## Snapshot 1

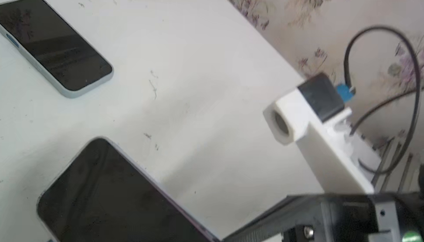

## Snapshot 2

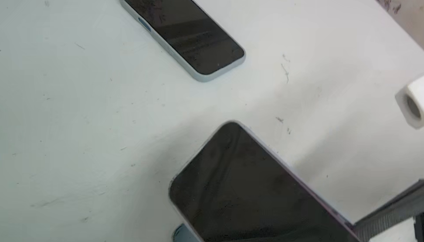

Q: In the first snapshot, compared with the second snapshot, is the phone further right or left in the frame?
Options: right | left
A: left
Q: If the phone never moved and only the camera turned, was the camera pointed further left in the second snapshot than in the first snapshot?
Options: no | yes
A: yes
